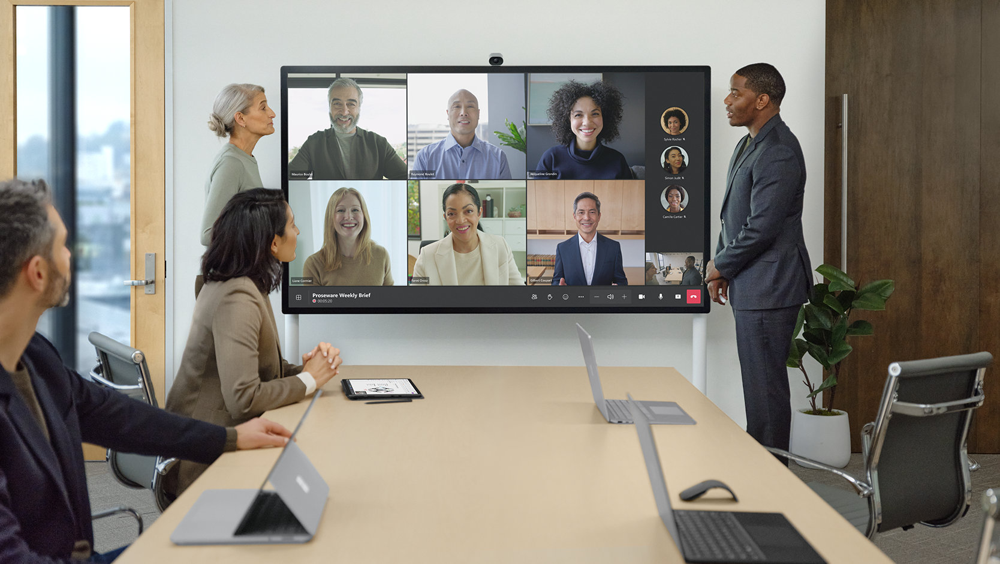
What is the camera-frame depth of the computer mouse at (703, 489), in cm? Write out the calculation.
Opposite edges: (679, 494), (736, 495)
Physical size across the line of sight ≈ 10.9 cm
Apparent size = √((736 - 679)² + (495 - 494)²) = 57 px
Focal length ≈ 740 px
Distance = focal length × physical size / apparent size = 740 × 10.9 / 57 = 141.5 cm
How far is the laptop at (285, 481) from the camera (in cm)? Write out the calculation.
Opposite edges: (173, 532), (312, 407)
Physical size across the line of sight ≈ 31.9 cm
Apparent size = √((312 - 173)² + (532 - 407)²) = 187 px
Distance = focal length × physical size / apparent size = 740 × 31.9 / 187 = 126.2 cm
